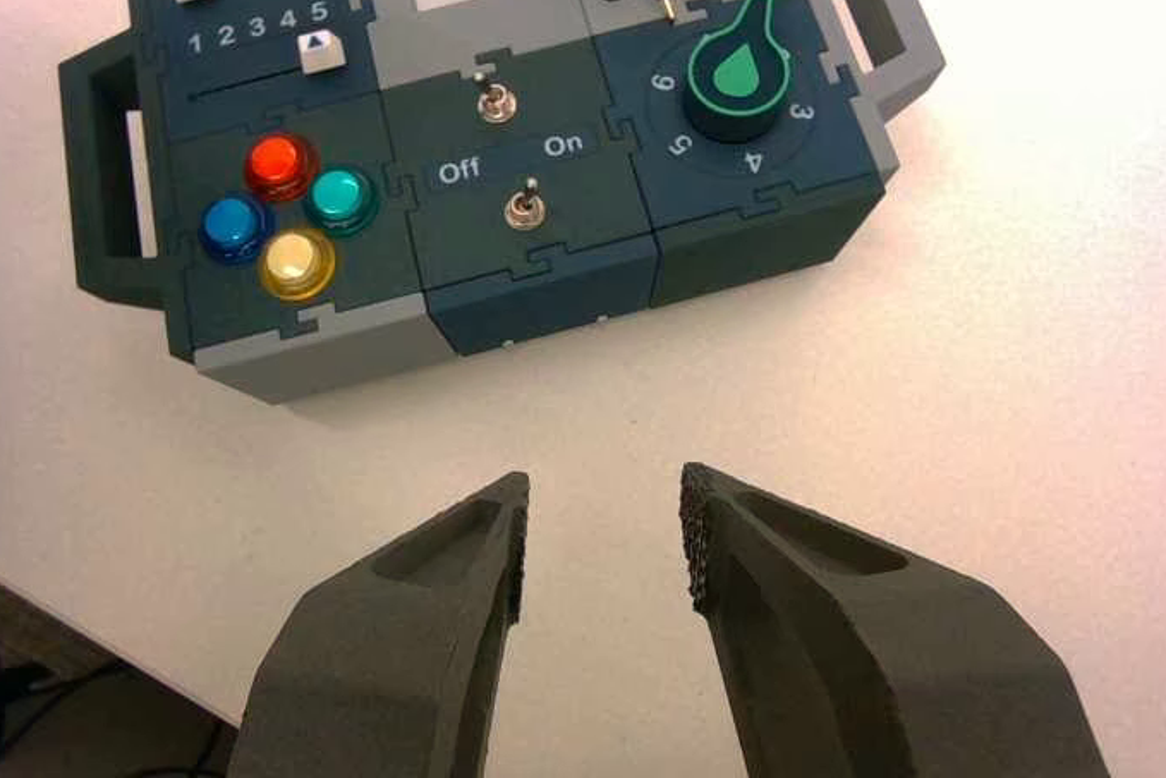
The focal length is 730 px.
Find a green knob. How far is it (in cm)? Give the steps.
Location: (737, 78)
Edge pixels: (690, 56), (789, 69)
Span in pixels = √((789 - 690)² + (69 - 56)²) = 100 px
True span ≈ 4.1 cm
Distance from the camera = focal length × true span / span in pixels = 730 × 4.1 / 100 = 29.9 cm
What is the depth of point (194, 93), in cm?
33.4
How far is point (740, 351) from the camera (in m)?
0.380
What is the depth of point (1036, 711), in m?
0.070
